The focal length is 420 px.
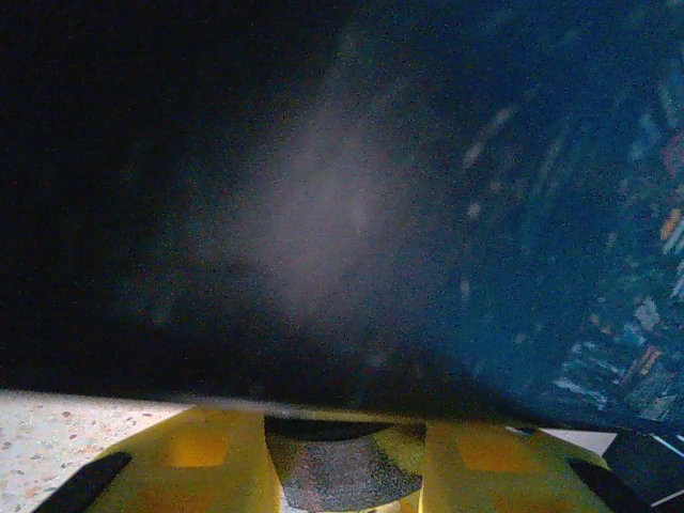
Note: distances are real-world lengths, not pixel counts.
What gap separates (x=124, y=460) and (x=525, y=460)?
0.059 meters

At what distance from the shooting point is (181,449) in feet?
0.211

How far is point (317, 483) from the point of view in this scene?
79 mm

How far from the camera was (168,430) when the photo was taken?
69mm

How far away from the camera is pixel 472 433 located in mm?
69

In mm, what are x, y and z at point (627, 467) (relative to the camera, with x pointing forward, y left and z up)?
(596, -414, -306)

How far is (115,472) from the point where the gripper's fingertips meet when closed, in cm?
4.9

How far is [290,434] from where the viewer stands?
7.4 centimetres

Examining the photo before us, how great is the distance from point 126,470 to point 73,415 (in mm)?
67

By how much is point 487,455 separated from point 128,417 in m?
0.103

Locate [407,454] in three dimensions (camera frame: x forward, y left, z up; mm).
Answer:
(78, -12, -37)

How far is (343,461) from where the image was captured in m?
0.077

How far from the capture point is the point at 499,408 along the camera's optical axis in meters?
0.061

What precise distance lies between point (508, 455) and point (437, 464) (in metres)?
0.011

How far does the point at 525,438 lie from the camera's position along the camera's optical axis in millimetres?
67

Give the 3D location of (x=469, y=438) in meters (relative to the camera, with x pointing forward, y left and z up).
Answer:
(0.068, -0.021, -0.030)

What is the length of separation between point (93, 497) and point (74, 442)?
0.077 meters

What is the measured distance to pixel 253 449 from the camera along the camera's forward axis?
64 mm

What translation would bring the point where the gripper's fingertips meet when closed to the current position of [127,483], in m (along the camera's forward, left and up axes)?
(-0.038, 0.030, 0.004)
